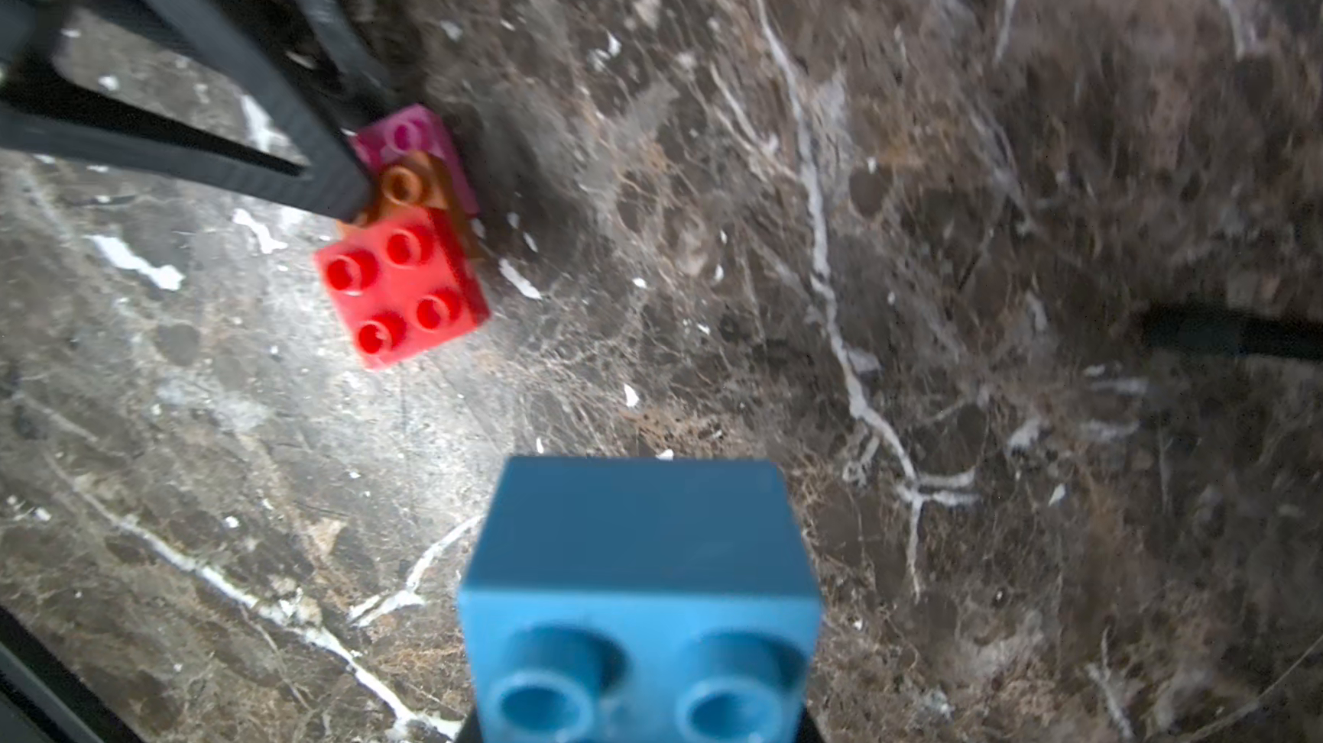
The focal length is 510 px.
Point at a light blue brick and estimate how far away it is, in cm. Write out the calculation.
Position in the image: (641, 579)
Edge pixels: (461, 626), (819, 626)
Size in the image = 819 - 461 = 358 px
Actual size ≈ 3.6 cm
Distance = focal length · actual size / size in the image = 510 · 3.6 / 358 = 5.1 cm
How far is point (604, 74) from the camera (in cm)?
17.6
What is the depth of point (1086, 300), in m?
0.198
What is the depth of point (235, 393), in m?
0.194
